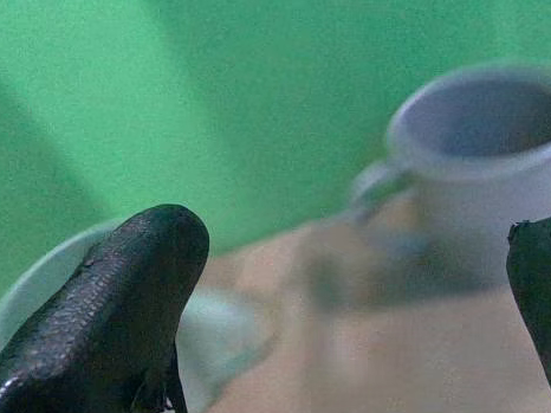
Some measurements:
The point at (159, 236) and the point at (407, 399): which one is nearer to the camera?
point at (159, 236)
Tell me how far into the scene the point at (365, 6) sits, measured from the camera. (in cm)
22.8
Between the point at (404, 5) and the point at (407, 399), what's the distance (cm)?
18.6
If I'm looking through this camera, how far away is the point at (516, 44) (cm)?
24.6
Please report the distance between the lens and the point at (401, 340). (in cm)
23.8
